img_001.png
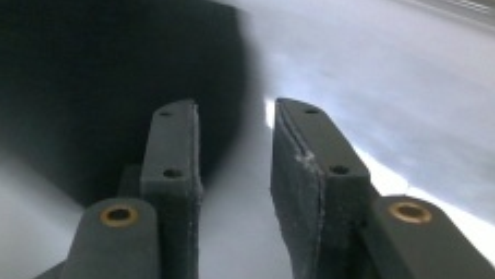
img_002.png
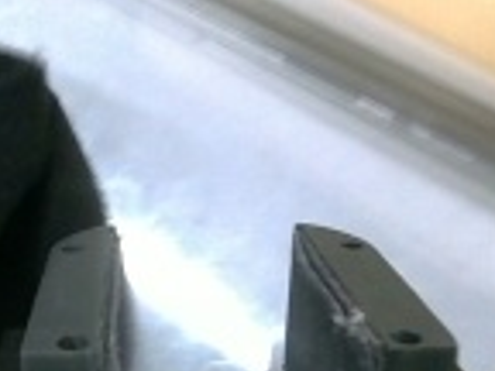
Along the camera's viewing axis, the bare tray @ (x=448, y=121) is 15.5 centimetres out.
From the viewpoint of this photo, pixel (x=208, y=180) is 14.6 centimetres away.
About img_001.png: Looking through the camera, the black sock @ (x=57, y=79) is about 16.8 centimetres away.
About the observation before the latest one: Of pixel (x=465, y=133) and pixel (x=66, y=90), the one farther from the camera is pixel (x=66, y=90).
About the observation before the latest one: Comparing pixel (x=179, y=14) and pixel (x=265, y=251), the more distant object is pixel (x=179, y=14).
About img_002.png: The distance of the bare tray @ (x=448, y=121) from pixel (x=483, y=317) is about 4.0 centimetres.
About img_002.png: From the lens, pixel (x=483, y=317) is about 13.5 centimetres away.
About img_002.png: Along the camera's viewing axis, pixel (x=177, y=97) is 15.5 centimetres out.
